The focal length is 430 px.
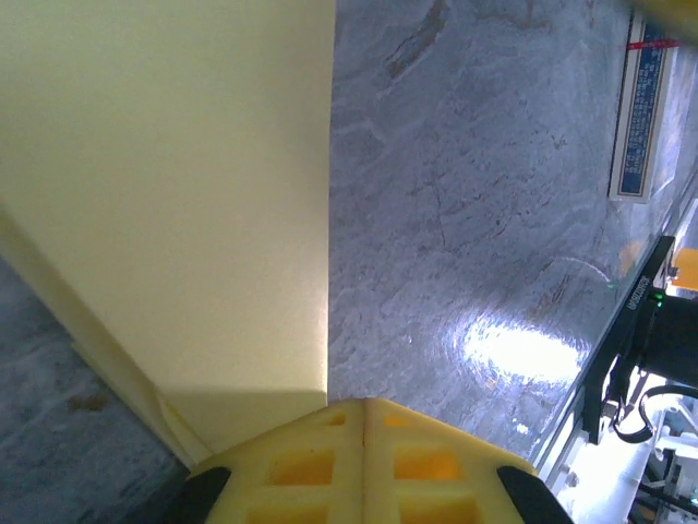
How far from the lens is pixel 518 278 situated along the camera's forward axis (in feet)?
0.495

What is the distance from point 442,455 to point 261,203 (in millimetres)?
50

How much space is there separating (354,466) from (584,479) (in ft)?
1.168

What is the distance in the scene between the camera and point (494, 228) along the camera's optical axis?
0.423 feet

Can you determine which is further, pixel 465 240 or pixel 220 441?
pixel 465 240

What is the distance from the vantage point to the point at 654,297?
0.320m

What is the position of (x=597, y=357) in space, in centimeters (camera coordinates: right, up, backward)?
(15.9, -6.2, -27.8)

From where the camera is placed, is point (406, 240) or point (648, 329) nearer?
point (406, 240)

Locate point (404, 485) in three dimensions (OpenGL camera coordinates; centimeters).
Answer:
(0.7, -3.1, -5.9)

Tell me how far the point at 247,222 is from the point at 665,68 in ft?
0.680

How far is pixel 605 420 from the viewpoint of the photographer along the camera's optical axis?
29.4 centimetres

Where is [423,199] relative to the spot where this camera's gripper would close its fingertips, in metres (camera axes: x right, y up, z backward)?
(0.015, 0.050, -0.006)

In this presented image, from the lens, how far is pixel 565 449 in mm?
265

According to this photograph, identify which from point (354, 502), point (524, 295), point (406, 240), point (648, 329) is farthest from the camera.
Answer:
point (648, 329)

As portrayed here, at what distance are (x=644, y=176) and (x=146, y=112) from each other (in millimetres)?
223

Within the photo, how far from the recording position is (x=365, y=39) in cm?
7.6

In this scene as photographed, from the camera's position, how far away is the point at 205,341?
6.4 centimetres

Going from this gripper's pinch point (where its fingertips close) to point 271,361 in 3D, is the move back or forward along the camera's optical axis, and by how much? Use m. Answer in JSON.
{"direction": "back", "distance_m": 0.019}

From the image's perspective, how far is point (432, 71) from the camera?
0.092 meters

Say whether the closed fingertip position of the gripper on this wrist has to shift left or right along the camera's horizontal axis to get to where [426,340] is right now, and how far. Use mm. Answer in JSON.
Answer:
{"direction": "right", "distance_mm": 18}

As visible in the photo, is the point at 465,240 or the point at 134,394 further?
the point at 465,240

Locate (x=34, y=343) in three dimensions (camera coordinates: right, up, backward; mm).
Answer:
(-37, -9, -49)

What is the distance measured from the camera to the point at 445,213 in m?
0.107

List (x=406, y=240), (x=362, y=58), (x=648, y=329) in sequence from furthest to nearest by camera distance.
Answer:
(x=648, y=329), (x=406, y=240), (x=362, y=58)

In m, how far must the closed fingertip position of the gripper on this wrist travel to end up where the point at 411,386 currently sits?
0.024

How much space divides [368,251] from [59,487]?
61mm

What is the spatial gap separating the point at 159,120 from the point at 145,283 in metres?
0.021
